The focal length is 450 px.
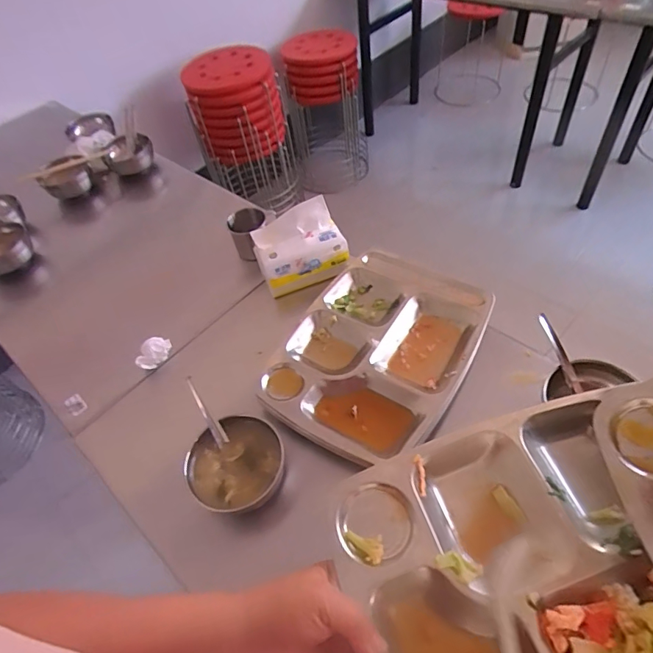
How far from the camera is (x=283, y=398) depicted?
0.638m

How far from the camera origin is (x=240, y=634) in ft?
1.032

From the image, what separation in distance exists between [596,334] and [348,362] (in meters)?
1.399

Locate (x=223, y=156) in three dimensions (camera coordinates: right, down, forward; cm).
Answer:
(-40.4, -66.3, 177.1)

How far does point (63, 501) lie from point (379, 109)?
8.041 feet

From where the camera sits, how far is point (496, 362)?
67.8cm

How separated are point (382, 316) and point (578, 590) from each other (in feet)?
1.520

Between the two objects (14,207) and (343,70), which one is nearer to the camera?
(14,207)

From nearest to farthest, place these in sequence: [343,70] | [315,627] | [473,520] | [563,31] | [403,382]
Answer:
1. [315,627]
2. [473,520]
3. [403,382]
4. [343,70]
5. [563,31]

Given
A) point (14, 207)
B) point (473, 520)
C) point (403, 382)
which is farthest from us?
point (14, 207)

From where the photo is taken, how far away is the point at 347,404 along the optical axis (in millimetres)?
639

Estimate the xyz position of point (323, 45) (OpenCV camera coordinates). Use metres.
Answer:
(-0.010, -1.144, 1.847)

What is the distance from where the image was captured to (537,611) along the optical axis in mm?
325

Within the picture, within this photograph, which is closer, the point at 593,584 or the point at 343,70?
the point at 593,584

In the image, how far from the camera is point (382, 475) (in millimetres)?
389

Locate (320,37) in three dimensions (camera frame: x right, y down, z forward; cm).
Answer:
(-2.3, -118.1, 185.3)

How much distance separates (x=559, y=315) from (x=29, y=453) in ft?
6.227

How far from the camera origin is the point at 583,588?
0.341 m

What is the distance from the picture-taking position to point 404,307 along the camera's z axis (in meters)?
0.722

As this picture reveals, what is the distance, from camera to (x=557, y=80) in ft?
7.687

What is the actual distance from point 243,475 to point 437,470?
10.77 inches

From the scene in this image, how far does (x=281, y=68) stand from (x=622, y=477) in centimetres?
200.6

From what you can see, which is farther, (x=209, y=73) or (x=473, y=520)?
(x=209, y=73)
